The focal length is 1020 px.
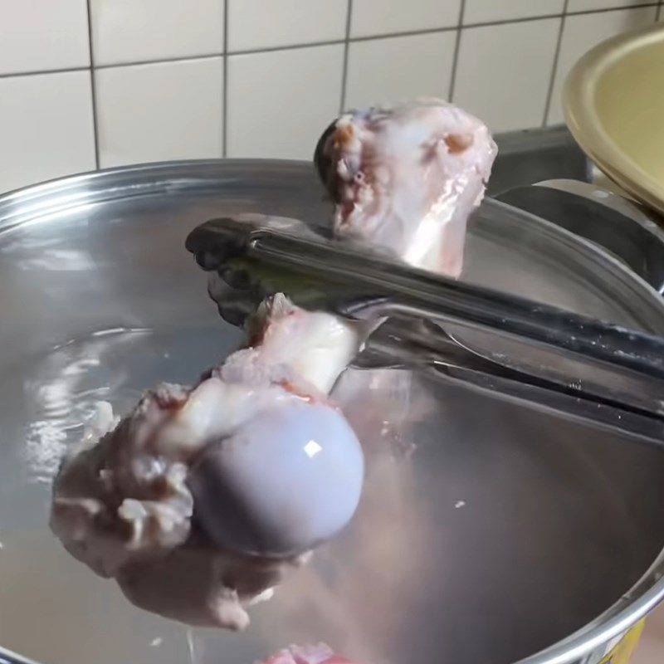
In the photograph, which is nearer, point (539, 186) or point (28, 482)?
point (28, 482)

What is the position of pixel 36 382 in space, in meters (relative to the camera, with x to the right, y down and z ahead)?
(-0.16, 0.03, 0.54)

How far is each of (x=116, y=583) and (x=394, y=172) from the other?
9.0 inches

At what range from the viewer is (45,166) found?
0.72m

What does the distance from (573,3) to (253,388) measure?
0.63 metres

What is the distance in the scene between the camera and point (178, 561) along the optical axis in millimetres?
367

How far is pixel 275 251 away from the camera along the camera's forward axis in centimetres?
47

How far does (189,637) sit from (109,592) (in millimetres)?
39

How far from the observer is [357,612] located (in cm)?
45

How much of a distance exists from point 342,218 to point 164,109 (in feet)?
0.98

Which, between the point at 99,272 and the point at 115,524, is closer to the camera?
the point at 115,524

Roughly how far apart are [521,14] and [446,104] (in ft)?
1.19

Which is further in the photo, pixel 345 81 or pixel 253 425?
pixel 345 81

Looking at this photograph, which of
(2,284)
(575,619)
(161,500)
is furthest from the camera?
(2,284)

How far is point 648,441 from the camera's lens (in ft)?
1.56

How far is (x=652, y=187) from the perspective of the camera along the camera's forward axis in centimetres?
58

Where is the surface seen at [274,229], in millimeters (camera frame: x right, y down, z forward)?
(-27, -49, 484)

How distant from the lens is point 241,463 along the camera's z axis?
1.13 feet

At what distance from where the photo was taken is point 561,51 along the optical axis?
89 centimetres

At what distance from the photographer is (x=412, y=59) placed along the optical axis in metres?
0.81

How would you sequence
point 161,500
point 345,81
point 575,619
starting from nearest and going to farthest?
point 161,500
point 575,619
point 345,81

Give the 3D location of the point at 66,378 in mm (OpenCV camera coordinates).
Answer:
(-142, 25, 544)

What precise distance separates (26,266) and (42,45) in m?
0.19
